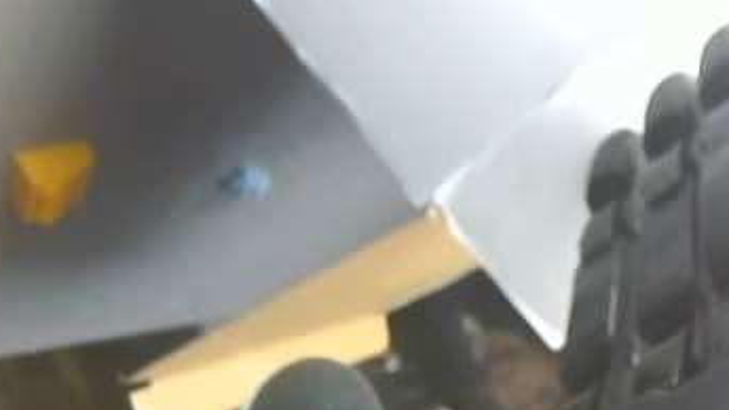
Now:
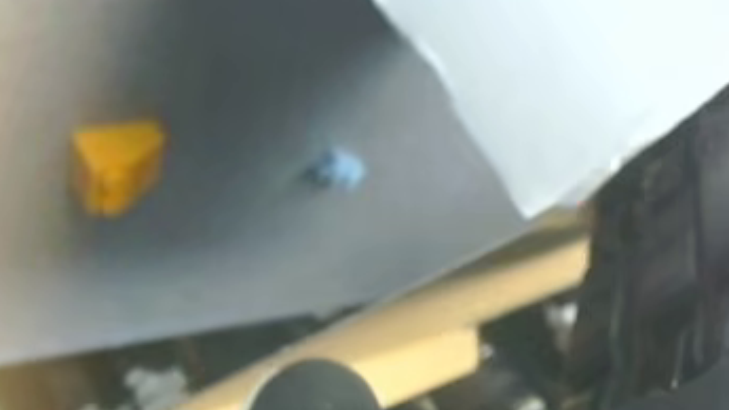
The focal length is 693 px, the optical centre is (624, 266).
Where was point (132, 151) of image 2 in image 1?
[67, 167]
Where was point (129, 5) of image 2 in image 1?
[73, 48]
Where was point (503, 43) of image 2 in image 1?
[393, 91]
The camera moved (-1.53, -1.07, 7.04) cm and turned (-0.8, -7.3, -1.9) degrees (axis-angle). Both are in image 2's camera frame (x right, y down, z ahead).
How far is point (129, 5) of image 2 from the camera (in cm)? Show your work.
Same point in image 1: (73, 48)
Lens distortion: small
Without the rotation = (73, 48) rotated by (0.8, 7.3, 1.9) degrees = (209, 41)
Parallax in x = 209 − 129 = 80 px
Pixels from centre = 209 − 624 = -415 px
Depth = (focal length × move right − pixels from centre × move ahead) / parallax = (693 × (-1.53) − (-415) × 7.04) / 80 = (-1060.29 − (-2921.6)) / 80 = 1861.31 / 80 = 23.3 cm
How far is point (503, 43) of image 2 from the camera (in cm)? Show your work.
Same point in image 1: (393, 91)
Lens distortion: small
Without the rotation = (393, 91) rotated by (0.8, 7.3, 1.9) degrees = (493, 81)
Parallax in y = 81 − 43 = 38 px
Pixels from centre = 81 − 266 = -185 px
Depth = (focal length × move down − pixels from centre × move ahead) / parallax = (693 × (-1.07) − (-185) × 7.04) / 38 = (-741.51 − (-1302.4)) / 38 = 560.89 / 38 = 14.8 cm
